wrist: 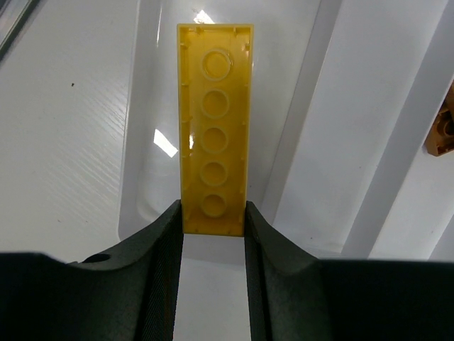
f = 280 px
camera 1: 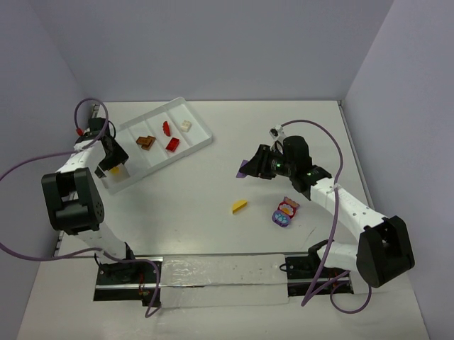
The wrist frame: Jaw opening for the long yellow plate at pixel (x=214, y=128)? Approx. 3.0 cm.
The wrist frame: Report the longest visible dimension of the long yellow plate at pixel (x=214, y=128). Approx. 9.4 cm.
